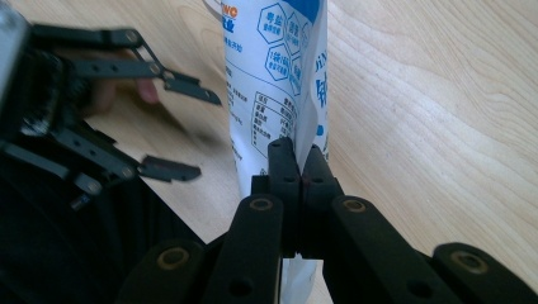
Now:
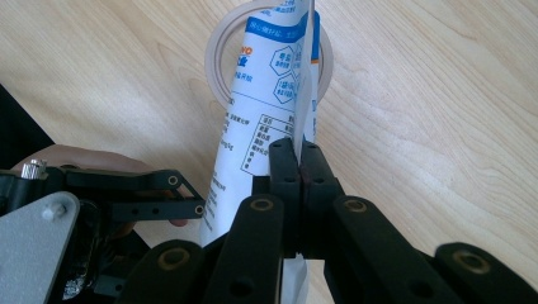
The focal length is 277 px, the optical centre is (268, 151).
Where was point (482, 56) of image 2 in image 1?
out of view
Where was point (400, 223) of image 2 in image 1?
[401, 152]
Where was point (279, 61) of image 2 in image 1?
moved
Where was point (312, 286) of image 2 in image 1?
hidden
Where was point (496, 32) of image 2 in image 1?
out of view
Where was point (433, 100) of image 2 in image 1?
[438, 21]
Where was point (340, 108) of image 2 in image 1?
[338, 32]
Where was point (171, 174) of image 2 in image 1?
moved
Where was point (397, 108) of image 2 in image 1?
[399, 30]
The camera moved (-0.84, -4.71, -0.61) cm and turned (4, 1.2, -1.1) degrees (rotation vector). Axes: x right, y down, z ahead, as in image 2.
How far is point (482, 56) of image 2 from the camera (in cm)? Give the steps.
Same point in image 1: out of view, so can't triangulate
Estimated depth ≈ 25.8 cm
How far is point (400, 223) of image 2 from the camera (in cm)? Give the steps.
Same point in image 1: (401, 152)
Lens distortion: small
Corrected for the turn = (401, 152) rotated by (-4, -1.2, 1.1) degrees = (394, 174)
Disparity in y = 174 − 223 = -49 px
Pixels from centre = 174 − 151 = 23 px
Depth = (focal length × move down − pixels from centre × move ahead) ÷ disparity = (277 × (-4.71) − 23 × (-0.61)) ÷ (-49) = (-1304.67 − (-14.03)) ÷ (-49) = -1290.64 ÷ (-49) = 26.3 cm
